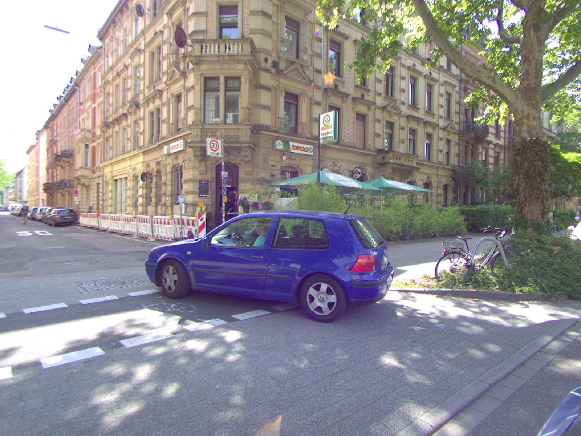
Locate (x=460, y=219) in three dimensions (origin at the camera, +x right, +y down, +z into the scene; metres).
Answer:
(9.01, 0.08, 19.00)

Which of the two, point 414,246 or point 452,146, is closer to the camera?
point 414,246

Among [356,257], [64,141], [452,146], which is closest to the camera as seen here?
[356,257]

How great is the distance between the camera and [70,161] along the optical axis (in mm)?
44287

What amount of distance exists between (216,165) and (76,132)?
26483 millimetres

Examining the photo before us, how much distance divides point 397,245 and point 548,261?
7.12 metres

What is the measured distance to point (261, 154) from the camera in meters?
17.7

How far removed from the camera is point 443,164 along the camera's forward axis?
95.5 ft

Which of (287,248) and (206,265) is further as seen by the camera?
(206,265)

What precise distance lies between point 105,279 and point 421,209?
1402 cm

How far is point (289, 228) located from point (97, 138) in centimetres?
3463

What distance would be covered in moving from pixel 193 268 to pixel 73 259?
22.4 feet

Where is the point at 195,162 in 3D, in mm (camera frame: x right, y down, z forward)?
(-4732, -2672, 17907)

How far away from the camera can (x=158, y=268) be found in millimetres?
5847

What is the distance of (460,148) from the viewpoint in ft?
102

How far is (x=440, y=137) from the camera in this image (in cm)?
2907

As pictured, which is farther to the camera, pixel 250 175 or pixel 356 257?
pixel 250 175

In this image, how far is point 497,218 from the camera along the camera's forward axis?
71.1 ft

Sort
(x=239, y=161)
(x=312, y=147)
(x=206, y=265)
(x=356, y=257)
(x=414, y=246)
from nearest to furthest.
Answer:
1. (x=356, y=257)
2. (x=206, y=265)
3. (x=414, y=246)
4. (x=239, y=161)
5. (x=312, y=147)

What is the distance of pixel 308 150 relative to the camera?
63.7 ft

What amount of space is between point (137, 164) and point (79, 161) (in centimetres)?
1536

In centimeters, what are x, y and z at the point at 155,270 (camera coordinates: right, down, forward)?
(-220, 82, 590)

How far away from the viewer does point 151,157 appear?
2305 centimetres
